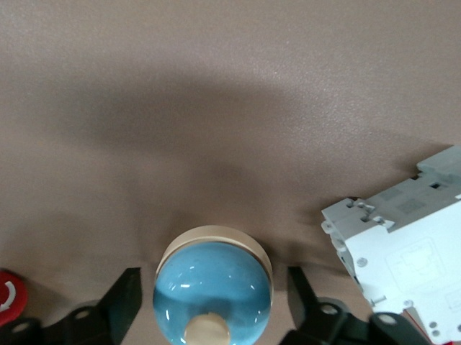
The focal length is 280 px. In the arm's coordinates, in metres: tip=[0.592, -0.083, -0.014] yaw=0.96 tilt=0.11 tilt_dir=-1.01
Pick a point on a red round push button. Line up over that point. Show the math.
Red round push button: pixel (13, 292)
Spot straight below the gripper: (213, 274)
Gap right in the picture ≈ -0.108 m
Gap up in the picture ≈ -0.001 m
Picture right, in the arm's axes = (cos(yaw), sin(yaw)) = (cos(0.96), sin(0.96)) = (0.574, 0.819)
Picture up, in the arm's axes = (-sin(yaw), cos(yaw)) = (-0.819, 0.574)
Move = gap right * picture right + gap up * picture up = -0.108 * (0.574, 0.819) + (-0.001) * (-0.819, 0.574) = (-0.061, -0.089) m
Goal = tip + move = (0.592, -0.083) + (-0.061, -0.089) = (0.531, -0.172) m
Length of the move = sqrt((-0.061)^2 + (-0.089)^2) = 0.108 m
Already lined up (within 0.02 m)? 0.108 >= 0.02, so no
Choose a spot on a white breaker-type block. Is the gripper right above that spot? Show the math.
White breaker-type block: pixel (396, 238)
Spot straight below the gripper: (213, 274)
Gap right in the picture ≈ 0.078 m
Gap up in the picture ≈ 0.044 m
Picture right, in the arm's axes = (cos(yaw), sin(yaw)) = (cos(0.96), sin(0.96)) = (0.574, 0.819)
Picture up, in the arm's axes = (-sin(yaw), cos(yaw)) = (-0.819, 0.574)
Move = gap right * picture right + gap up * picture up = 0.078 * (0.574, 0.819) + 0.044 * (-0.819, 0.574) = (0.009, 0.089) m
Goal = tip + move = (0.592, -0.083) + (0.009, 0.089) = (0.601, 0.006) m
Length of the move = sqrt(0.009^2 + 0.089^2) = 0.089 m
Lined up (within 0.02 m)? 0.089 >= 0.02, so no
